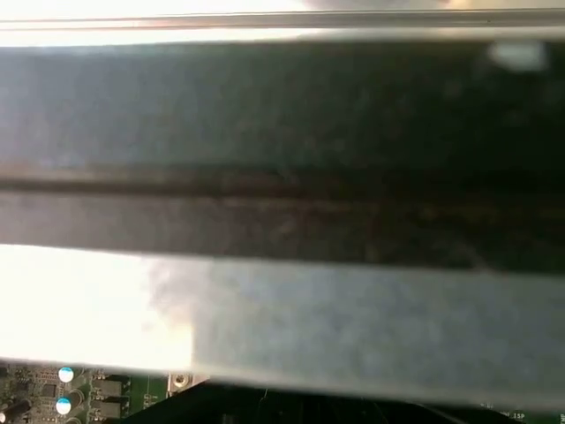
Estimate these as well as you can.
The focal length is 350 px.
What distance is the surface at (x=114, y=393) from the camera at?
Answer: 165 mm
Looking at this photo, what's the depth of the surface at (x=131, y=379)?
Answer: 171 mm
Give me the depth of the surface at (x=54, y=383).
Answer: 175 mm
Camera distance of the surface at (x=79, y=389)?
Answer: 173 mm
Tell me the distance between the camera and the surface at (x=31, y=382).
Answer: 176 mm
What's the spatial distance between the surface at (x=54, y=383) and the surface at (x=31, y=382)?
Answer: 13 mm
Determine whether the surface at (x=37, y=379) is located at a distance greater than 70 mm from the camera.
Answer: yes
